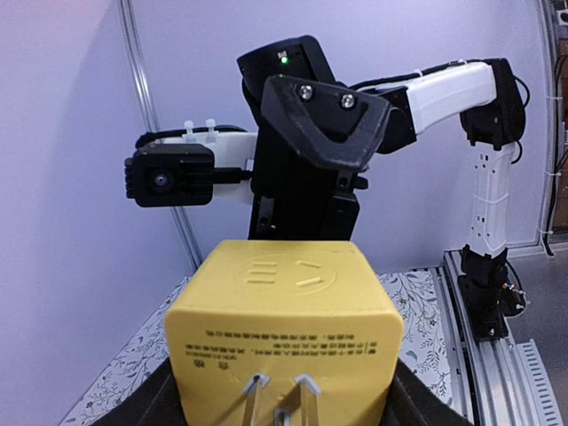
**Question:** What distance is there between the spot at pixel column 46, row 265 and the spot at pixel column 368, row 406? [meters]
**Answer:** 0.626 m

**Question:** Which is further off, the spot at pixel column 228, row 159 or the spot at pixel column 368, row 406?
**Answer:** the spot at pixel column 228, row 159

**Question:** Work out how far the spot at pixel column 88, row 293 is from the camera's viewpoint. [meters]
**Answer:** 0.552 m

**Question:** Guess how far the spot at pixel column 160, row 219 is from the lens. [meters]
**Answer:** 0.812 m

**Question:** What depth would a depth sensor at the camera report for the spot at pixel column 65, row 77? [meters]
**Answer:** 0.509 m

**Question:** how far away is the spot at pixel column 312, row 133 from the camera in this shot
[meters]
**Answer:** 0.108 m

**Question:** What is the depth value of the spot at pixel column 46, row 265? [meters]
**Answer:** 0.463 m

